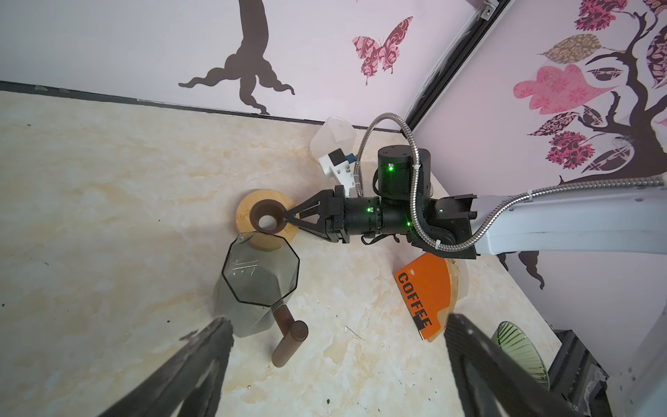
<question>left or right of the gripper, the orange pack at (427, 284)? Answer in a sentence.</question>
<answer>Aligning the TCP with the orange pack at (427, 284) requires a shift to the right.</answer>
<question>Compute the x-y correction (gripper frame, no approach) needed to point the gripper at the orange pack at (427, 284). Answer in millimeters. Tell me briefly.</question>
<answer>Shift 156 millimeters to the right and 211 millimeters down.</answer>
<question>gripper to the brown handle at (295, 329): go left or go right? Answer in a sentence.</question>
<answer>To bring the tool in line with the brown handle at (295, 329), nudge it left.</answer>
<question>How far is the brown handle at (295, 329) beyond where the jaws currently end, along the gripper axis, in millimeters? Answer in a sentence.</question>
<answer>The forward distance from the fingertips along the gripper's axis to the brown handle at (295, 329) is 94 millimeters.</answer>
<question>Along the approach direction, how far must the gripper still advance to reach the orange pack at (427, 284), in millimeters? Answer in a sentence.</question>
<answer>The remaining forward travel before the fingers are even with the orange pack at (427, 284) is 228 millimeters.</answer>
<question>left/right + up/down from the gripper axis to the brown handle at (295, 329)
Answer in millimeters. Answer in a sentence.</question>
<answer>The gripper should go 41 millimeters to the left and 128 millimeters down.</answer>
